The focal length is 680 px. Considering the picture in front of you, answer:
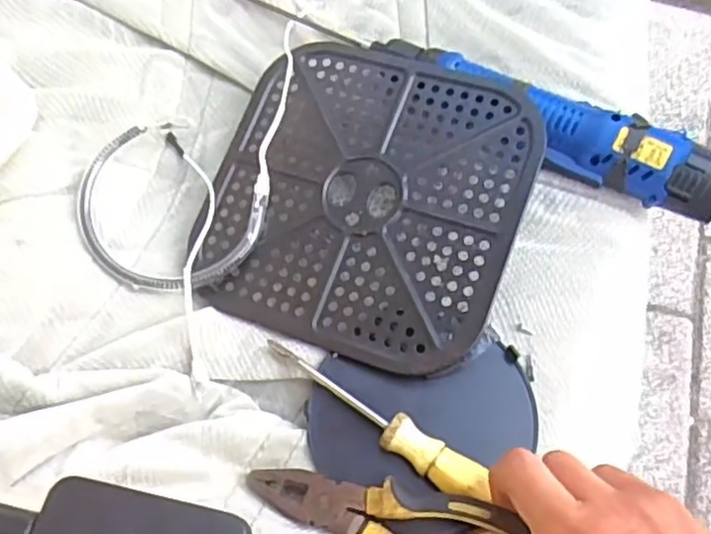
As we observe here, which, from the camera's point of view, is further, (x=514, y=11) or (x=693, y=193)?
(x=514, y=11)

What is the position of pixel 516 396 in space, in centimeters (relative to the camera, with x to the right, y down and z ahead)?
(10.4, 8.4, 44.3)

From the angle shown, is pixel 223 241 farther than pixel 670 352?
No

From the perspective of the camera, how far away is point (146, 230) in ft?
1.634

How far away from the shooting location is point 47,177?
482 millimetres

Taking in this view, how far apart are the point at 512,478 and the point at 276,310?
20.1 cm

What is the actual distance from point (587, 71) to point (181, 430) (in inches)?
15.39

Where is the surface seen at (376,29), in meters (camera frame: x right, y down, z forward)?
(0.017, -0.193, 0.553)

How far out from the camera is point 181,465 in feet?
1.353

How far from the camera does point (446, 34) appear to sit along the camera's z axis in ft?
1.794

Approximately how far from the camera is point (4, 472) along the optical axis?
0.387 m

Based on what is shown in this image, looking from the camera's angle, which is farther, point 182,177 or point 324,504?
point 182,177

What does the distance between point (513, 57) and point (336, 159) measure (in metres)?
0.166

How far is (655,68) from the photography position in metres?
0.968

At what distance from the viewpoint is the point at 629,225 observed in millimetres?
489

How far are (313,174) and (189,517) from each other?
0.952 ft

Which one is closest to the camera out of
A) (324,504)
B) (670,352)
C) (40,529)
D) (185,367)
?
(40,529)

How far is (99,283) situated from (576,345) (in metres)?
0.323

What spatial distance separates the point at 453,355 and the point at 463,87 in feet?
0.635

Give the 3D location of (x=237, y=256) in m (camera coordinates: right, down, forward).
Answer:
(-0.084, -0.007, 0.485)

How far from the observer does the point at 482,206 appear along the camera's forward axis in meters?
0.459

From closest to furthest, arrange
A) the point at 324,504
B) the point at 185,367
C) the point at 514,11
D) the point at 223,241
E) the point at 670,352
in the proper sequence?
the point at 324,504 → the point at 185,367 → the point at 223,241 → the point at 514,11 → the point at 670,352

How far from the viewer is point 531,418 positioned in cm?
43.6
